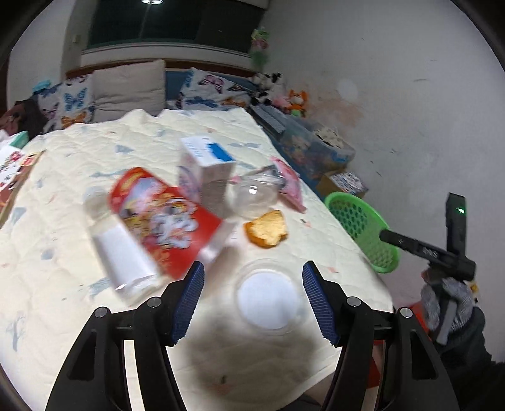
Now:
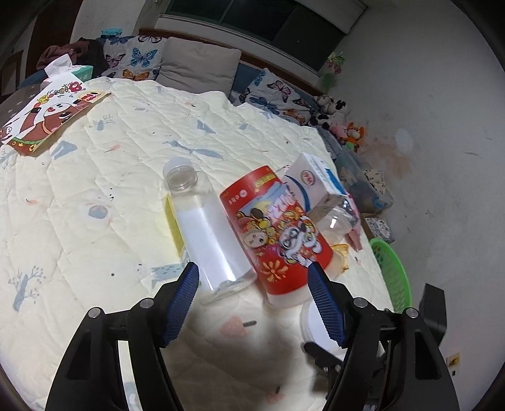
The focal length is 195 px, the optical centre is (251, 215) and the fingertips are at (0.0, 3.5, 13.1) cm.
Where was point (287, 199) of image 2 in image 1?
[153, 189]
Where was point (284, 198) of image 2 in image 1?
[150, 190]
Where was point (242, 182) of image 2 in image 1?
[116, 189]
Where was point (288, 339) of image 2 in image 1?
[225, 325]
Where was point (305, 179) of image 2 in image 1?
[187, 163]
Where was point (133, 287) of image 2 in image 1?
[78, 305]
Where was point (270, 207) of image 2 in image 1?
[137, 202]
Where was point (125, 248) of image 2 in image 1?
[69, 276]
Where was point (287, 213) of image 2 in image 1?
[152, 203]
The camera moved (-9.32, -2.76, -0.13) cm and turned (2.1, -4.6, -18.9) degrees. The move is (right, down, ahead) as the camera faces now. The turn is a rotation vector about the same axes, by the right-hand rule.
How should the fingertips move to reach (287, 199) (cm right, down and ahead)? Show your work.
In image 1: (153, 189)
Lens distortion: too large to triangulate
Depth ~ 16.2 cm
Right of the camera = (x - centre x) * depth / focal length = (287 - 251) * 16.2 / 195 = 3.0 cm
Down from the camera = (y - centre y) * depth / focal length = (199 - 215) * 16.2 / 195 = -1.3 cm
Offset = (right, down, depth) - fingertips = (3.0, -1.3, 16.2) - (0.0, 3.5, 13.1) = (3.0, -4.8, 3.1) cm
If I closed now, would that point be between the fingertips? no
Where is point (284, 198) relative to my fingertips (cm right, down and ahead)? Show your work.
In image 1: (150, 190)
Lens distortion: too large to triangulate
Depth ~ 16.1 cm
Right of the camera = (x - centre x) * depth / focal length = (284 - 251) * 16.1 / 195 = 2.7 cm
Down from the camera = (y - centre y) * depth / focal length = (198 - 215) * 16.1 / 195 = -1.4 cm
Offset = (right, down, depth) - fingertips = (2.7, -1.4, 16.1) - (0.0, 3.5, 13.1) = (2.7, -4.9, 3.0) cm
If I closed now, would that point be between the fingertips? no
